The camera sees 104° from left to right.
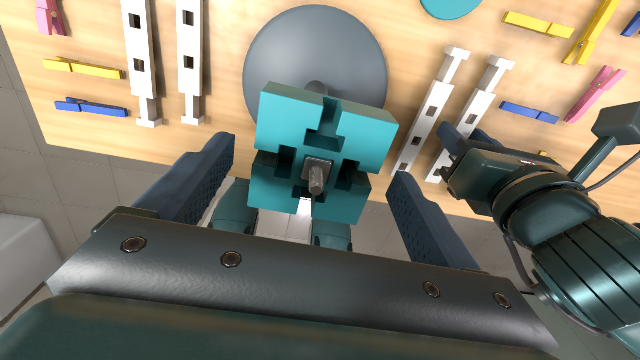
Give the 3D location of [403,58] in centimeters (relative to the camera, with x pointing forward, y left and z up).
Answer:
(30.4, -10.2, 14.8)

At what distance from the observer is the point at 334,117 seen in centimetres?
15.3

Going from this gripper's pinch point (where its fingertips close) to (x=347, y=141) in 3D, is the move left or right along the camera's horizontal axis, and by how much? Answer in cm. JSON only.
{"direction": "right", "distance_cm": 1.8}

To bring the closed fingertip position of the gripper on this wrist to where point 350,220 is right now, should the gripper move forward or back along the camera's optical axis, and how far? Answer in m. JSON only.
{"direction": "forward", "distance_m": 0.020}

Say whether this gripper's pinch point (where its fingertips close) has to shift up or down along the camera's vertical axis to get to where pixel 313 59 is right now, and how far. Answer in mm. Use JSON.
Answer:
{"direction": "up", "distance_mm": 131}

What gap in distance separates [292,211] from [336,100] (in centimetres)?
7.6

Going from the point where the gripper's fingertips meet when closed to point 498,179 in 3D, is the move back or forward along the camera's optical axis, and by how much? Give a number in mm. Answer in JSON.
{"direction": "forward", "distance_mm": 82}

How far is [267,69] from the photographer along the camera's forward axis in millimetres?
294

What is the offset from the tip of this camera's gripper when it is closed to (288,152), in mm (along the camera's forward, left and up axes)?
(15, 19, 10)

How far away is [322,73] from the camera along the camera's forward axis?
296 millimetres

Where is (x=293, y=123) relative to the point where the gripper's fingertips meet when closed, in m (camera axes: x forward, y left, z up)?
(-0.018, 0.012, 0.022)

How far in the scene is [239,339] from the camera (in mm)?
43

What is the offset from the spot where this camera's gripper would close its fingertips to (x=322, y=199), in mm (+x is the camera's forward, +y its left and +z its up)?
(15, -4, -21)

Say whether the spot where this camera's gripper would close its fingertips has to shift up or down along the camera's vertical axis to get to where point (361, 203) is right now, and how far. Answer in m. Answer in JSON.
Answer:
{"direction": "down", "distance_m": 0.024}

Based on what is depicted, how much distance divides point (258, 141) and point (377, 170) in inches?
2.84

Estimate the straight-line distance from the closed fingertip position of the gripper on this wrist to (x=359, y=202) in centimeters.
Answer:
3.8

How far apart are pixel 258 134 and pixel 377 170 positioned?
0.239 feet

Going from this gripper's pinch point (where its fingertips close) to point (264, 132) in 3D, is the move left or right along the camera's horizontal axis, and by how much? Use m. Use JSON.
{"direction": "left", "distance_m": 0.028}

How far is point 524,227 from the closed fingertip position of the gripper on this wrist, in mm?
183

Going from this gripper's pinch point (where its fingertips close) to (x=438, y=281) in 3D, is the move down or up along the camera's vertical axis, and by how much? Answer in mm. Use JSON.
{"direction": "down", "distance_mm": 35}
